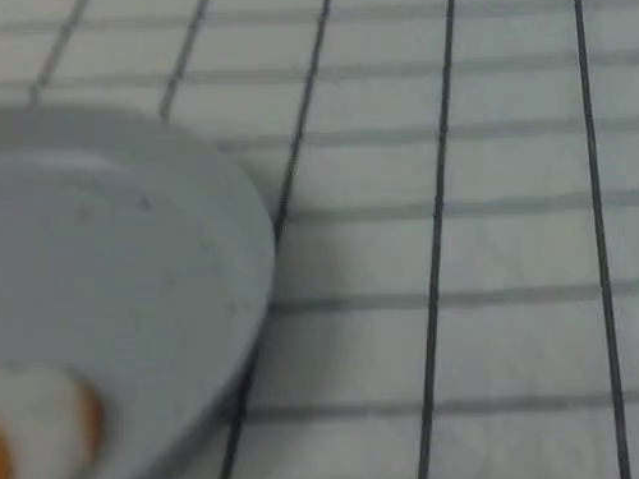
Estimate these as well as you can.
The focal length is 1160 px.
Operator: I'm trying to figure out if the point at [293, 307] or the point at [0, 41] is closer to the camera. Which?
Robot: Closer: the point at [293, 307]
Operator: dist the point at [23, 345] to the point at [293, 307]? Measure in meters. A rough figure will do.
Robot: 0.07 m or so.
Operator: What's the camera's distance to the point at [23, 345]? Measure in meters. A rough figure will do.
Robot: About 0.33 m.
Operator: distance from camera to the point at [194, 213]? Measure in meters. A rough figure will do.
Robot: I'd estimate 0.36 m.
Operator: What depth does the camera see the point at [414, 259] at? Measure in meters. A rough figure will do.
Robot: The depth is 0.33 m.
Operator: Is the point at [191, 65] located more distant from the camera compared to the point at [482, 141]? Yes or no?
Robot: Yes
